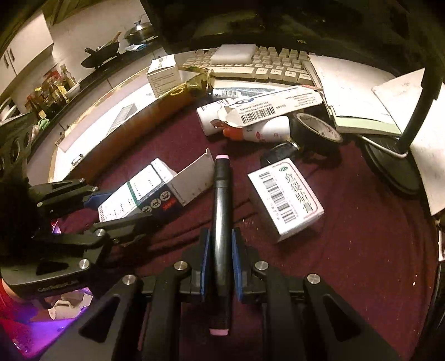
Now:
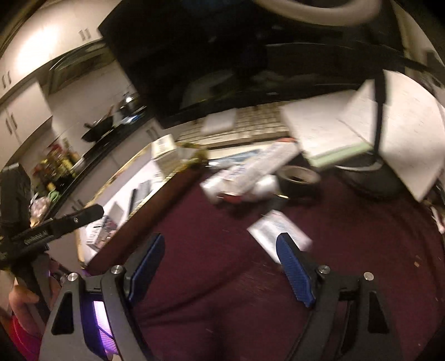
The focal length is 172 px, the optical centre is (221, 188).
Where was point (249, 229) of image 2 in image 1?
[245, 173]
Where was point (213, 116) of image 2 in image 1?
[227, 47]
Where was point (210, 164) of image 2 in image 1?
[213, 92]
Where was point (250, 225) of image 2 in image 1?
[248, 168]
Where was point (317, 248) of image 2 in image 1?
[326, 218]
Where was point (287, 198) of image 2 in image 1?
[299, 148]
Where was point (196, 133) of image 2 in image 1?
[204, 61]
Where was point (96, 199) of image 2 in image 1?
[81, 121]
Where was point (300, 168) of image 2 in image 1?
[320, 121]
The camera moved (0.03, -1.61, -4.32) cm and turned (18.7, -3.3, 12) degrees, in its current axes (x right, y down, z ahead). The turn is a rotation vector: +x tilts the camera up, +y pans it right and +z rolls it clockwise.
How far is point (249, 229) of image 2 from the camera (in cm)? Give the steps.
Match in image 1: (245, 173)
Lens distortion: small
Corrected for the turn = (245, 173) rotated by (-18.7, 3.3, -12) degrees = (258, 224)
Shift in x = 258 - 249 = 9 px, too small to triangulate
Depth ≈ 19.2 cm
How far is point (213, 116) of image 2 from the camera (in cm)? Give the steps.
Match in image 1: (227, 47)
Lens distortion: too large to triangulate
Depth ≈ 37.6 cm
